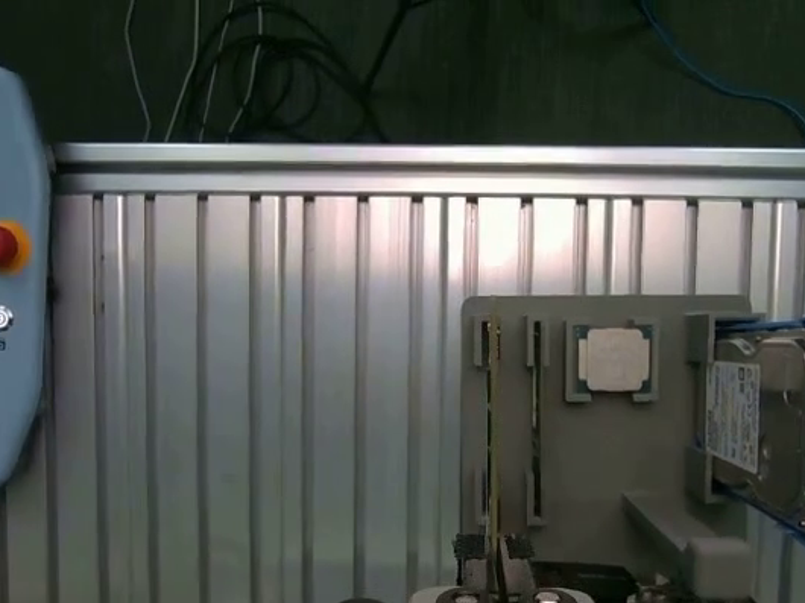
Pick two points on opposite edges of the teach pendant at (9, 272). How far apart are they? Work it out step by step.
True size ≈ 28.4 cm
Opposite edges: (9, 72), (9, 477)
Size in the image = 477 − 72 = 405 px
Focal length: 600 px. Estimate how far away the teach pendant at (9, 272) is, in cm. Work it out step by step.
Distance from the camera = focal length × true size ÷ size in the image = 600 × 28.4 ÷ 405 = 42.1 cm
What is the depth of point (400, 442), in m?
0.45
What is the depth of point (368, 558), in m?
0.45
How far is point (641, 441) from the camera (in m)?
0.43
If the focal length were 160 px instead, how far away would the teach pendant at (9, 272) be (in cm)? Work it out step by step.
Distance from the camera = focal length × true size ÷ size in the image = 160 × 28.4 ÷ 405 = 11.2 cm
